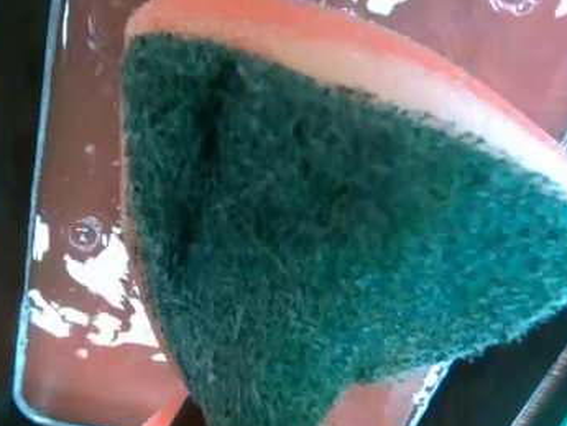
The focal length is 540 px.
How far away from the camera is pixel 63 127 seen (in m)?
0.173

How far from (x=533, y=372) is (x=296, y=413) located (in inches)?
6.14

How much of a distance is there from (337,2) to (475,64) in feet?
0.157

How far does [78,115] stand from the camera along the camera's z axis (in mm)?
172

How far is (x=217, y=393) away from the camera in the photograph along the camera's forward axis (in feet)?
0.198

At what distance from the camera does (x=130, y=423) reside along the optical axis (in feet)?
0.763

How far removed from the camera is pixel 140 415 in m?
0.231

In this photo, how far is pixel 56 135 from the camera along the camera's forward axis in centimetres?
17.4

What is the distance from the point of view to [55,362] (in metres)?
0.215

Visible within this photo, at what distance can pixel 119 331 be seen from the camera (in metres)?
0.210

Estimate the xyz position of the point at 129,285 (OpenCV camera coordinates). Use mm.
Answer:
(-59, 28, 201)

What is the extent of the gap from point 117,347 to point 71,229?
5.6 centimetres

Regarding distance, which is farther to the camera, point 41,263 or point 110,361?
point 110,361

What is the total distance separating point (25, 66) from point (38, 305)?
9.5cm

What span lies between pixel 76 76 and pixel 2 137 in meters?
0.031

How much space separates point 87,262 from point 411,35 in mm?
137

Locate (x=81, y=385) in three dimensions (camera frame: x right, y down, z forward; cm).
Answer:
(-8.7, 7.4, 22.2)

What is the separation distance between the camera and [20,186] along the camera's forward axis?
0.172 meters

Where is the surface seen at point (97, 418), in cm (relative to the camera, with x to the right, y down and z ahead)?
(-8.3, 9.1, 23.1)
